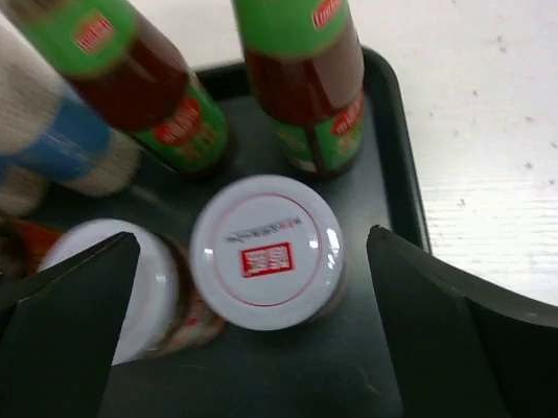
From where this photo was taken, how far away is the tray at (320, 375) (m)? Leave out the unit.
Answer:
0.233
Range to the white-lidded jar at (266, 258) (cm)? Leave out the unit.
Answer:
15.5
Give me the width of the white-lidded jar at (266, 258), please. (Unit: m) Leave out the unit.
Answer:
0.060
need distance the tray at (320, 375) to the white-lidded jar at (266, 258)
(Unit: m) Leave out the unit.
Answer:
0.116
